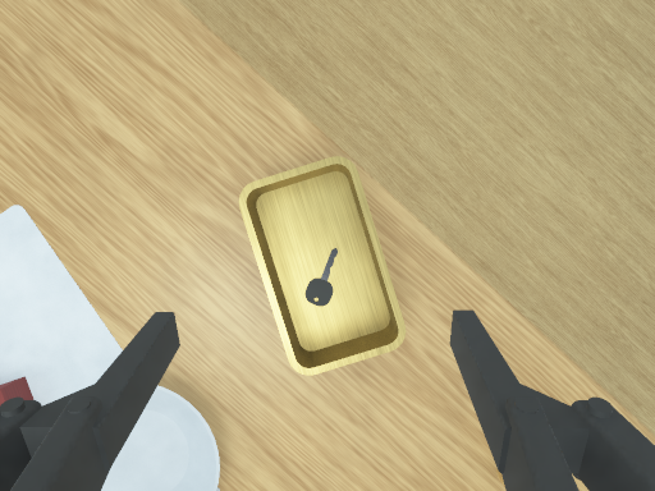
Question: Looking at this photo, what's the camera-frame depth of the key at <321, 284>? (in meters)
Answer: 0.394 m.

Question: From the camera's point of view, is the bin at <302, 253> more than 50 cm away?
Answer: No.

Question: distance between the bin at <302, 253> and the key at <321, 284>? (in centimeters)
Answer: 3.2 cm.

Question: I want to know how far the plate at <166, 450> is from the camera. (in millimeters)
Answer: 403 mm.

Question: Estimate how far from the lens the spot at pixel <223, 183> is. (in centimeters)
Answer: 39.7 cm.

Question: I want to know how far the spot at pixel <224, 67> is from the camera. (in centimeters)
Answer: 39.2 cm.

